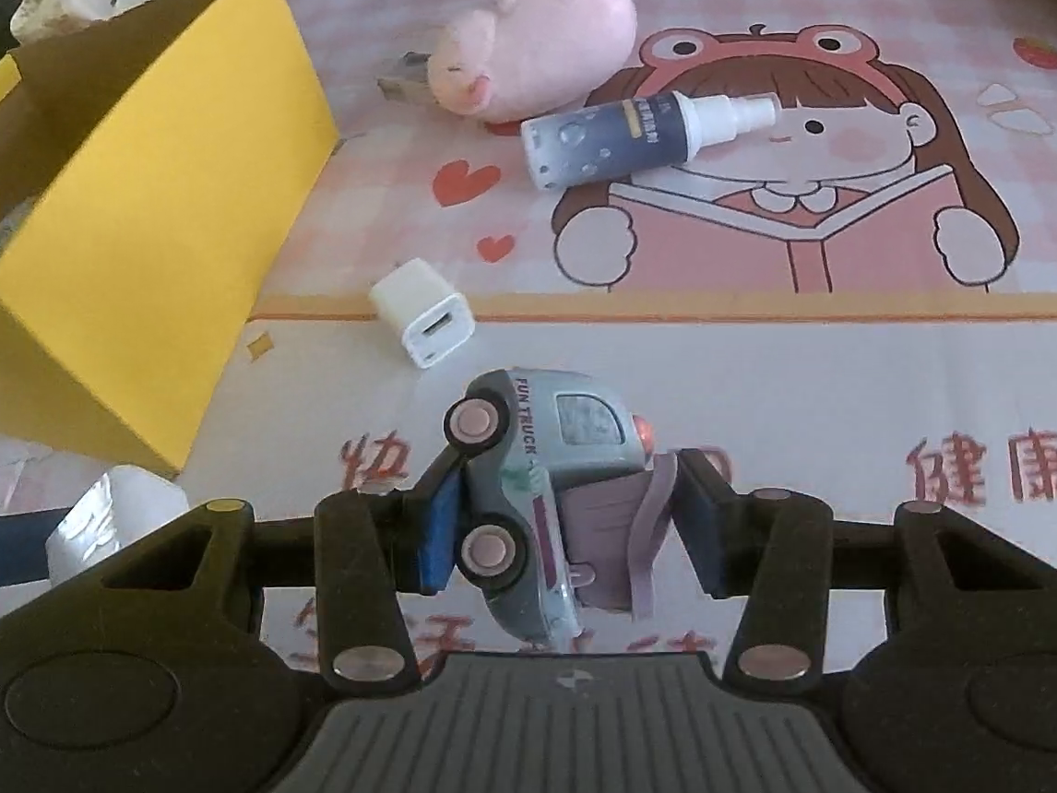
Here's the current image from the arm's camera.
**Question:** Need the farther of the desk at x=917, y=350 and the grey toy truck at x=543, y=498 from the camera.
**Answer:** desk

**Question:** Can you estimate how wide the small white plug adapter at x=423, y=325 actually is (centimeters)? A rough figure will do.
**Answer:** 3

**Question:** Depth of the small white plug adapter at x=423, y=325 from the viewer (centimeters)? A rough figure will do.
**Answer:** 25

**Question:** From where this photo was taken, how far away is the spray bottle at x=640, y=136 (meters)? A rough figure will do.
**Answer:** 0.29

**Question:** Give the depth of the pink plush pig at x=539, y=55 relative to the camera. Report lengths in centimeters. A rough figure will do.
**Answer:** 31

